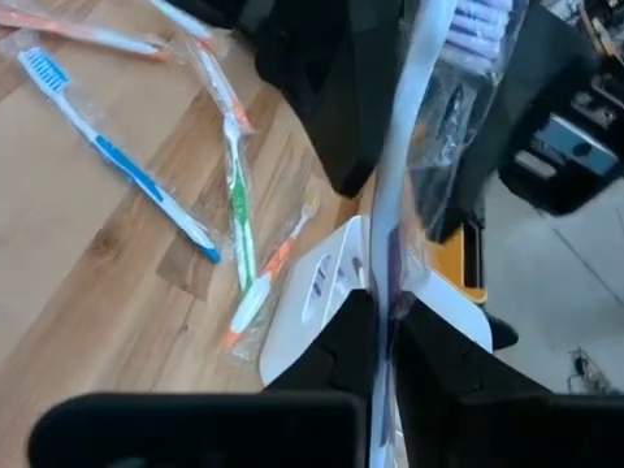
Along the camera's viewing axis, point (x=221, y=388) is 294 mm out.
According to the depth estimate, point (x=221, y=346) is 306 mm from the camera.
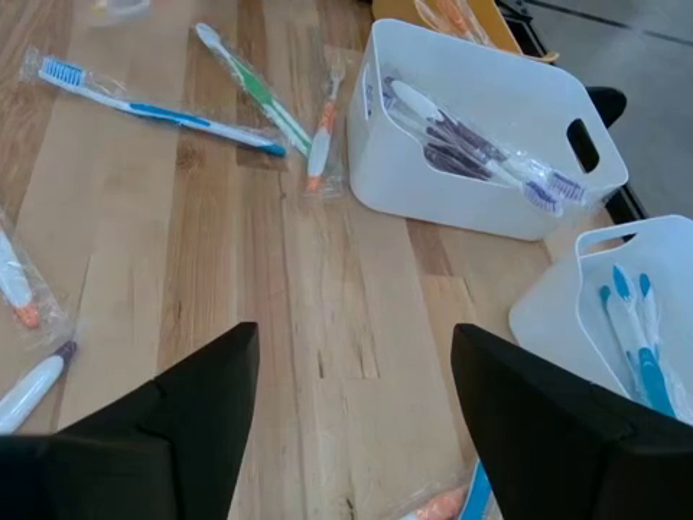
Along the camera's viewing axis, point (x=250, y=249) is 308 mm out.
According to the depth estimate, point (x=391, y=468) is 261 mm from the camera.
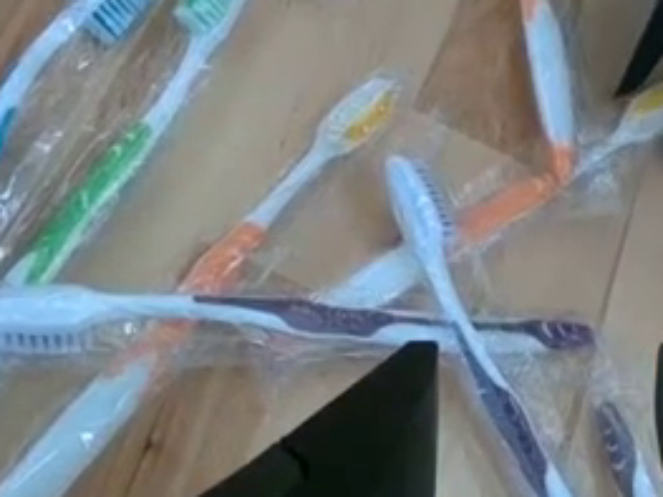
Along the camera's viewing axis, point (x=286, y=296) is 250 mm out.
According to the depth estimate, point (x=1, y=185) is 240 mm from the camera.
